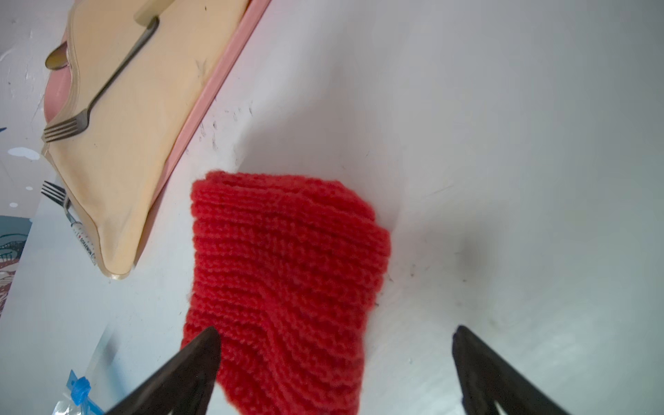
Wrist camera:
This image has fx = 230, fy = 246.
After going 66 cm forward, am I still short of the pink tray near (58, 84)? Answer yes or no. No.
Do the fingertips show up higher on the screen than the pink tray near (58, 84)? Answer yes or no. No.
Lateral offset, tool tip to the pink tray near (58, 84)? 35 cm to the left.
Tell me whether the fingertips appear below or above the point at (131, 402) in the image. Above.
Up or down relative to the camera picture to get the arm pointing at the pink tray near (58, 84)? Up.
